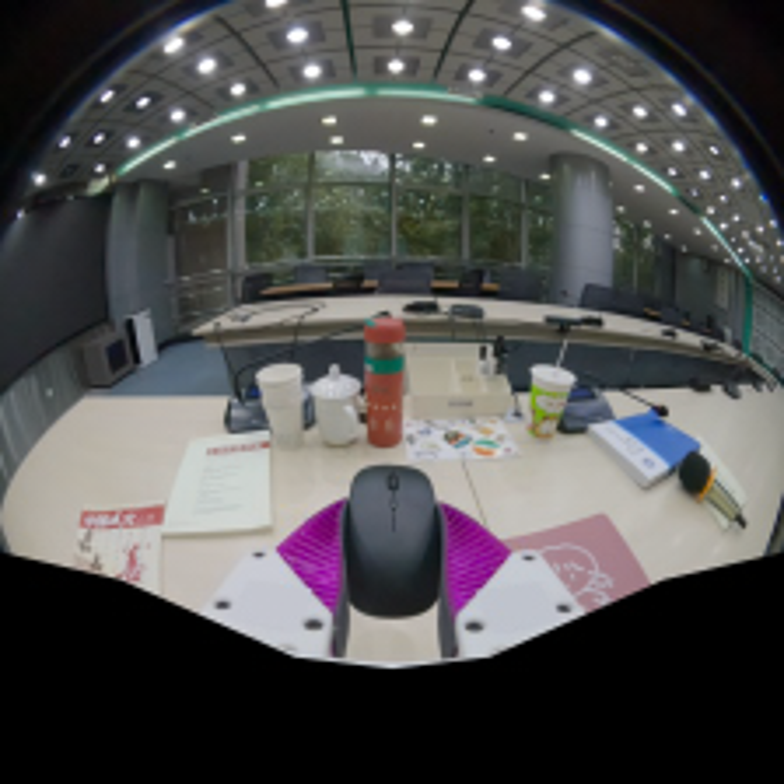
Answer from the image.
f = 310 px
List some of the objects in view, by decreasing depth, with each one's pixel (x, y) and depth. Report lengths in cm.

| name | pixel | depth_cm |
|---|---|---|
| beige storage box | [442, 379] | 66.8 |
| colorful sticker sheet | [463, 435] | 57.8 |
| white paper cup | [285, 421] | 51.5 |
| green and white cup | [551, 390] | 50.2 |
| white lidded mug | [334, 397] | 49.4 |
| white lidded mug | [281, 383] | 48.0 |
| white paper cup | [281, 383] | 48.0 |
| red thermos bottle | [383, 337] | 47.4 |
| cream paper document | [222, 484] | 41.6 |
| pink mouse pad | [596, 565] | 27.8 |

